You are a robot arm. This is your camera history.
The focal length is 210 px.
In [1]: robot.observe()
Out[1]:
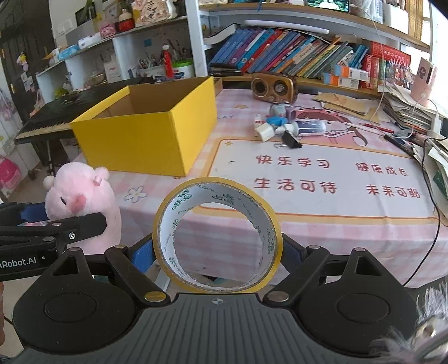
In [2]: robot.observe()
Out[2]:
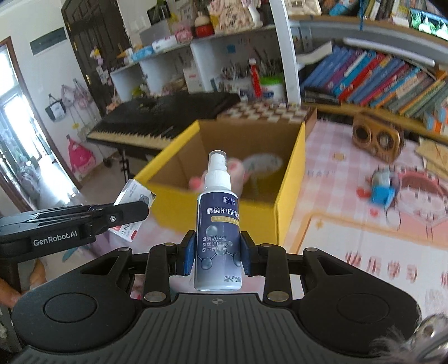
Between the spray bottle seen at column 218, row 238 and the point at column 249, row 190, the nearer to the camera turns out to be the spray bottle seen at column 218, row 238.
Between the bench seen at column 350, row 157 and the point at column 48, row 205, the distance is one hundred twenty-six inches.
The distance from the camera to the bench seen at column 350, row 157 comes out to sixteen inches.
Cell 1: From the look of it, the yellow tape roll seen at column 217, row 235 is eleven inches from the camera.
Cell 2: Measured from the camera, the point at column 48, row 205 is eighty-six inches away.
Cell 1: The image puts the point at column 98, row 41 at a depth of twenty-eight inches.
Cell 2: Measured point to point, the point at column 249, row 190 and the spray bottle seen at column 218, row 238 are eleven inches apart.
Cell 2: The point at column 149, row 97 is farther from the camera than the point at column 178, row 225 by twenty-eight inches.
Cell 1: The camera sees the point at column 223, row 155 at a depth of fifteen inches.
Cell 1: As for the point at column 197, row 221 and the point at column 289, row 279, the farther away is the point at column 197, row 221.
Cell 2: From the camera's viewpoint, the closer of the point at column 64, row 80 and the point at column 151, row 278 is the point at column 151, row 278.
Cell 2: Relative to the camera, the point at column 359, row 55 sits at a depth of seventeen inches.
